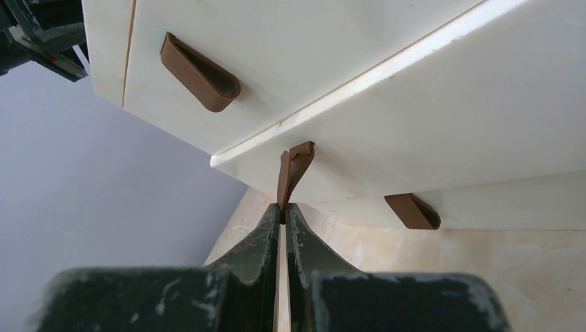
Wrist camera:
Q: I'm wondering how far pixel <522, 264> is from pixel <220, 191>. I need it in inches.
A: Looks like 22 inches.
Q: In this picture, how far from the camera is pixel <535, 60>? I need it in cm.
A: The camera is 8 centimetres from pixel <535, 60>.
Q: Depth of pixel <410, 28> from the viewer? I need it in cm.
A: I'd say 8 centimetres.
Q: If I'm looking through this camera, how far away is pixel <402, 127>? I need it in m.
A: Approximately 0.12 metres.
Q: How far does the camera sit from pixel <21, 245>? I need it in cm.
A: It's about 55 centimetres away.
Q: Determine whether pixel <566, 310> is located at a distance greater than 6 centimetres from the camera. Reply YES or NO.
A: YES
